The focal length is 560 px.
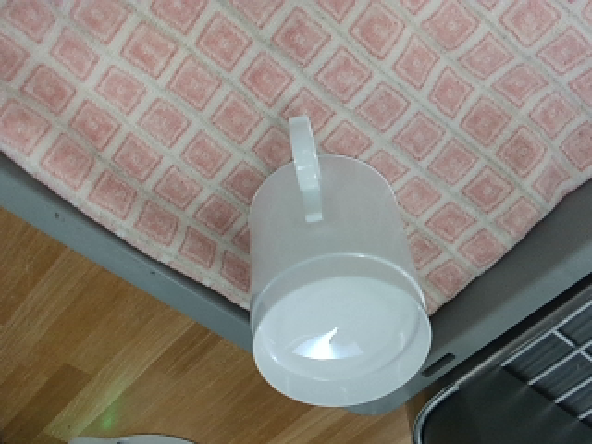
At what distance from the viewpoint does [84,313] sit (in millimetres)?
427

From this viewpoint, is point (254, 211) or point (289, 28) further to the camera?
point (254, 211)

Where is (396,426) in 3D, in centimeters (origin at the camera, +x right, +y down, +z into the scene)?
(8.1, 18.2, 50.5)

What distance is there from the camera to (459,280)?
0.941 ft

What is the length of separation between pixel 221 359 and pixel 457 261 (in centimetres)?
24.4

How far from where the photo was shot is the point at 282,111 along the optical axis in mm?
243

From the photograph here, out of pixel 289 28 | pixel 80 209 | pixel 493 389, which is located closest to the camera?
pixel 289 28

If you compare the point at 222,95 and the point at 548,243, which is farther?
the point at 548,243

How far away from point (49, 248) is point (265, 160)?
0.218m

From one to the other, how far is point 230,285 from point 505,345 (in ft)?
0.464

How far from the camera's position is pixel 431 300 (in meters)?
0.291

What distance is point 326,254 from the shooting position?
0.196 meters

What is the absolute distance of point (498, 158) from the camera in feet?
0.845

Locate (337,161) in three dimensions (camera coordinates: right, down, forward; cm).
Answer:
(1.4, -2.6, 24.9)

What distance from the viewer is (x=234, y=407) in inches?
19.19

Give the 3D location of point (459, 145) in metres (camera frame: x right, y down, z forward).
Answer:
(0.069, -0.034, 0.254)

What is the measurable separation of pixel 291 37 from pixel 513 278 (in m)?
0.155

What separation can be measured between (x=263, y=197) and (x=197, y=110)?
47 millimetres

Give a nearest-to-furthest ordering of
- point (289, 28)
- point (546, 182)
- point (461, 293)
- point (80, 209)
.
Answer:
point (289, 28) → point (80, 209) → point (546, 182) → point (461, 293)

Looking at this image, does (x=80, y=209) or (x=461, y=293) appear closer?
(x=80, y=209)

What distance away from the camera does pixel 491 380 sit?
1.181 ft

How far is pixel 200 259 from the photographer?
261 millimetres

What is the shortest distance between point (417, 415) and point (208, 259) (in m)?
0.148
